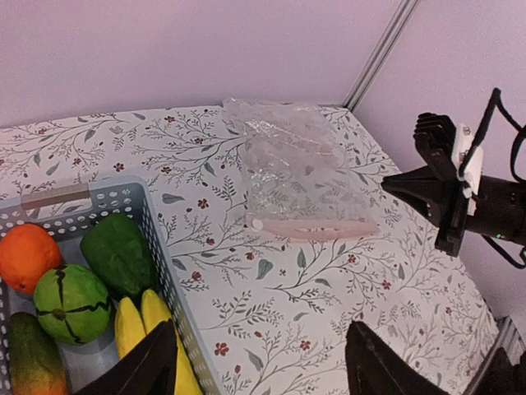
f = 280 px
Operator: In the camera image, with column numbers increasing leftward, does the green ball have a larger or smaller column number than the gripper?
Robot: larger
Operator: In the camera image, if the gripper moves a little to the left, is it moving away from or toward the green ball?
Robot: toward
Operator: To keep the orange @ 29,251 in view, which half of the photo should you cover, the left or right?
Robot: right
